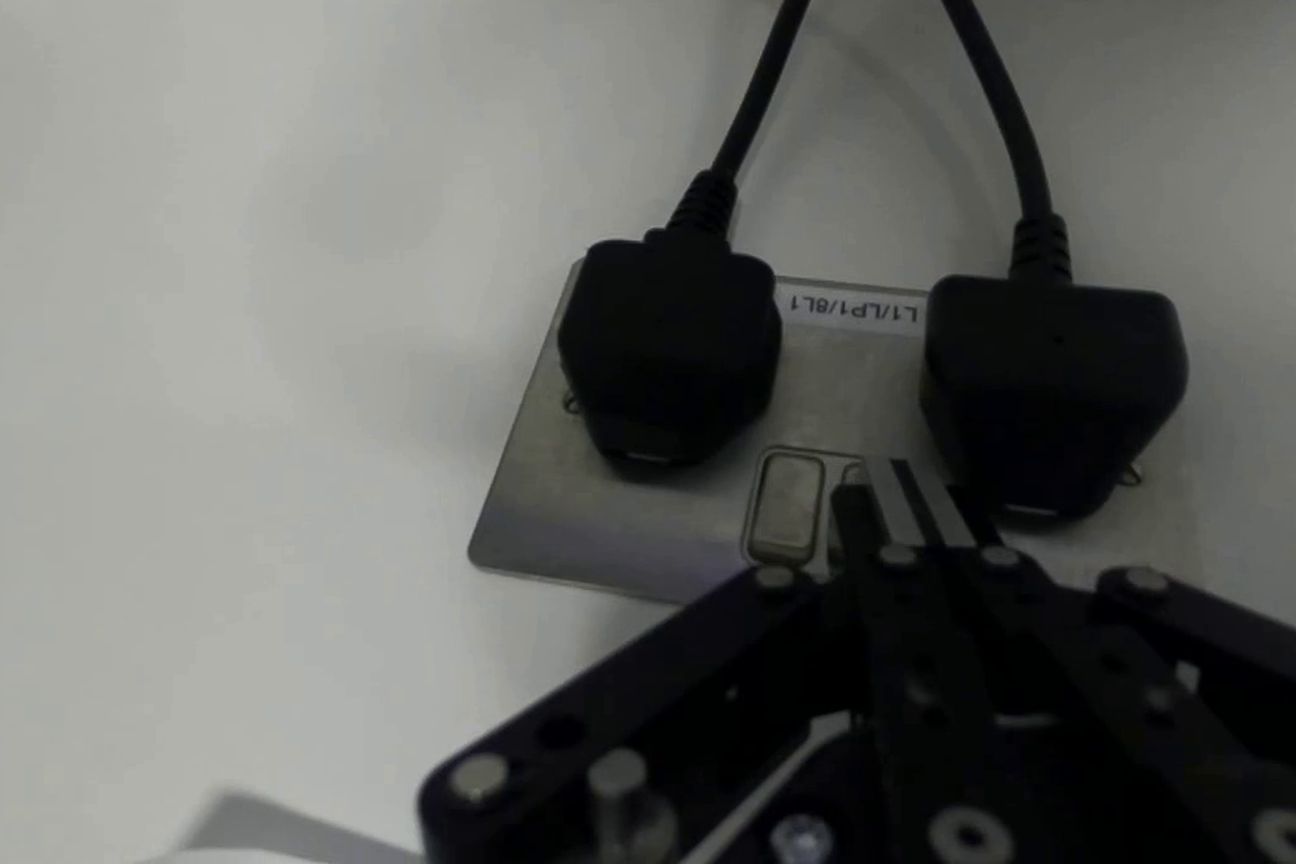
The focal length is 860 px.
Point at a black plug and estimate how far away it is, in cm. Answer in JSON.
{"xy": [669, 321], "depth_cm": 18.1}
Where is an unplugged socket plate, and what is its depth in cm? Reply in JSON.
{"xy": [646, 534], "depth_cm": 18.0}
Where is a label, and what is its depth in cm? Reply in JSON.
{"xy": [829, 305], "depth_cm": 20.9}
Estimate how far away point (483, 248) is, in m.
0.23
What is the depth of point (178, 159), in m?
0.25
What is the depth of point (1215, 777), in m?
0.08
